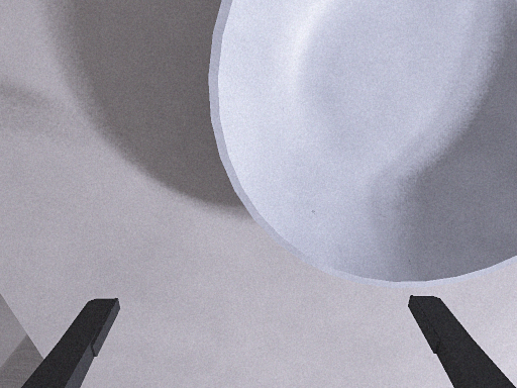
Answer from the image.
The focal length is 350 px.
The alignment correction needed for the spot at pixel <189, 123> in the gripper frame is 0.03m left and 0.03m up.
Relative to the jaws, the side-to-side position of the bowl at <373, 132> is 0.05m right.
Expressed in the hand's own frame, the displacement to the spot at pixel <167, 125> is 0.04m left, 0.03m up and 0.07m forward.
